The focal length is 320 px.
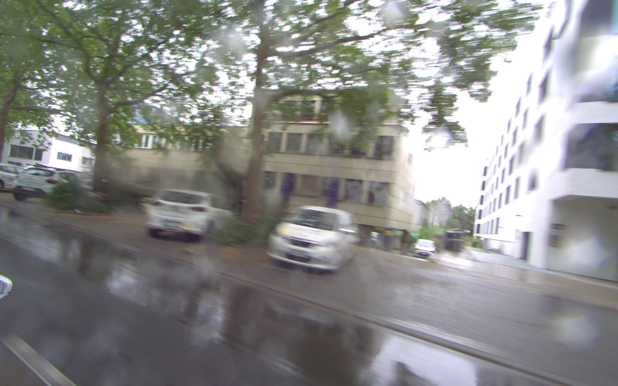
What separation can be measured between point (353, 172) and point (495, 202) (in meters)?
34.5

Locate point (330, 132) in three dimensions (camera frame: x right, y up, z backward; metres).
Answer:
(0.78, 2.58, -12.29)

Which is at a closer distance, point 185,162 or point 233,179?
point 185,162

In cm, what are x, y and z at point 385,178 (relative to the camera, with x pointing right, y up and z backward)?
(469, 141, -1975)

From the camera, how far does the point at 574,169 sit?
1480cm

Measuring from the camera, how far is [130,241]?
801 cm

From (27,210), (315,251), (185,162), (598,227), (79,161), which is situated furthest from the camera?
(79,161)

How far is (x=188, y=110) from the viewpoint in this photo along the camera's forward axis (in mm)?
16942

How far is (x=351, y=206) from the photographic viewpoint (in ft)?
67.3

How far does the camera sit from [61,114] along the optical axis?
21568 millimetres

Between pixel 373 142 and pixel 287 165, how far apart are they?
7.74 metres

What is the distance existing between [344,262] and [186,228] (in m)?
4.50

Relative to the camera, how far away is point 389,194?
19.6m

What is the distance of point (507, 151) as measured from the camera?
129 feet

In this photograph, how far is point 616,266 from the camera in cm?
1581

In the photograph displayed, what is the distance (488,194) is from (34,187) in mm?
64572

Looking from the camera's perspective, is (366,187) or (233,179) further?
(233,179)

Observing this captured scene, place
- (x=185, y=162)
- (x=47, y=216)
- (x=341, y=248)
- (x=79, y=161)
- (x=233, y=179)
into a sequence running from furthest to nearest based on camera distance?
(x=79, y=161) > (x=233, y=179) > (x=185, y=162) > (x=47, y=216) > (x=341, y=248)

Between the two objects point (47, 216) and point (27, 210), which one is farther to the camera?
point (27, 210)

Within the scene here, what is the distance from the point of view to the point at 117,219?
468 inches

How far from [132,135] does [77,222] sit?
11.6 meters

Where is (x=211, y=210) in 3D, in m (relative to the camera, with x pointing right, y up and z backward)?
(-2.86, -0.25, -9.16)

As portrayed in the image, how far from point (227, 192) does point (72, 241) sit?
43.3 ft
